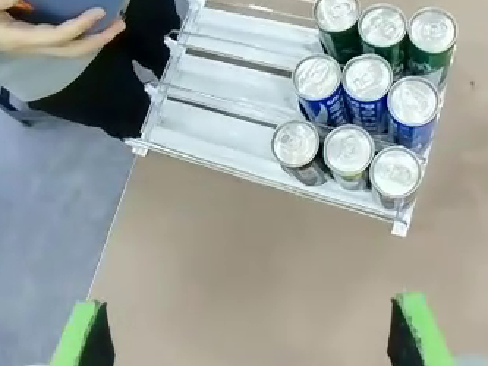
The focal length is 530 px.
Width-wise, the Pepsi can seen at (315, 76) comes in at 4.5 cm.
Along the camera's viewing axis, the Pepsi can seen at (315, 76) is 53.7 cm out.
